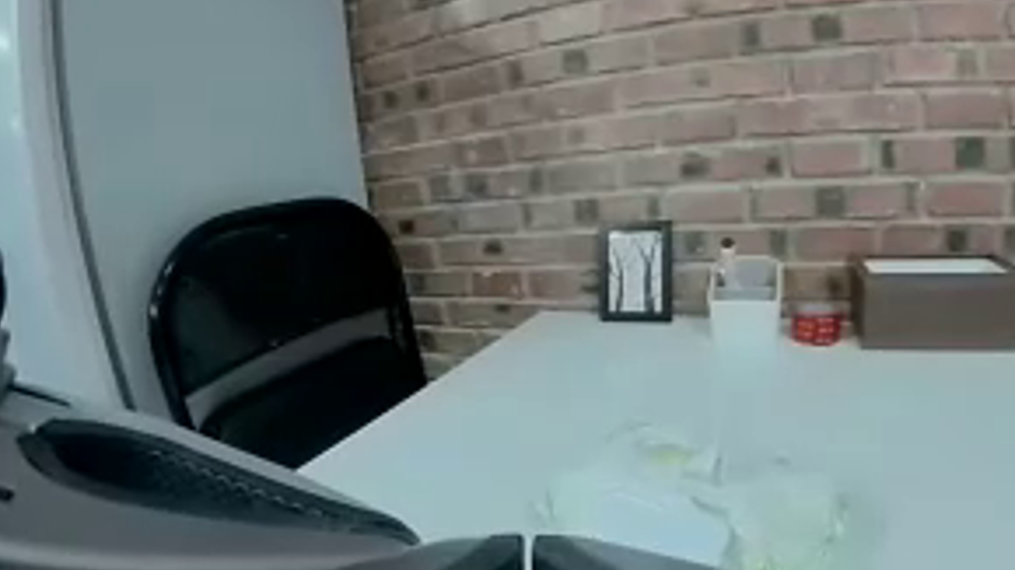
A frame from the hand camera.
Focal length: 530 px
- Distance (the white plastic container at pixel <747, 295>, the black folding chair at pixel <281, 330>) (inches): 25.0
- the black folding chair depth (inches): 27.0
